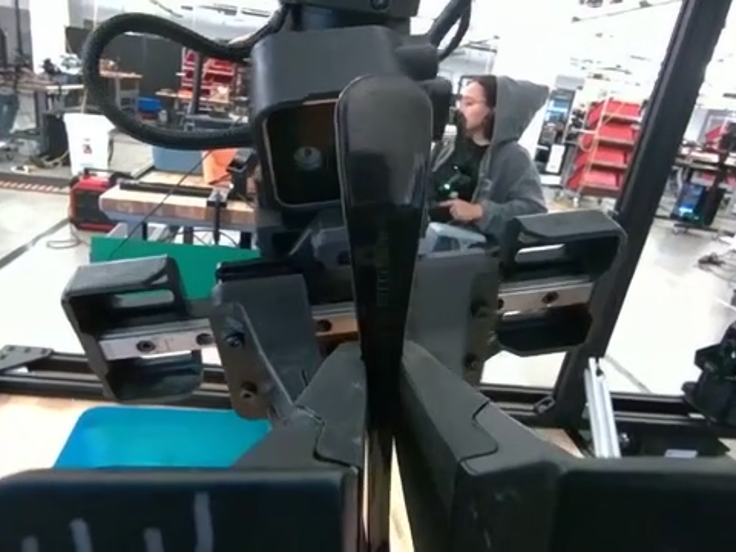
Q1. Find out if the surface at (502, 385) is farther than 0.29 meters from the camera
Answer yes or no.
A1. Yes

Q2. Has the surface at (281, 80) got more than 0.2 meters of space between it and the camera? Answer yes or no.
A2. No

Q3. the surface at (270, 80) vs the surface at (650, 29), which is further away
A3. The surface at (650, 29)

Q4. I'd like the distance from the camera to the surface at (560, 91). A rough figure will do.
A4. About 4.93 meters

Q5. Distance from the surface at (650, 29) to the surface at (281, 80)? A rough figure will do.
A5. About 5.58 meters

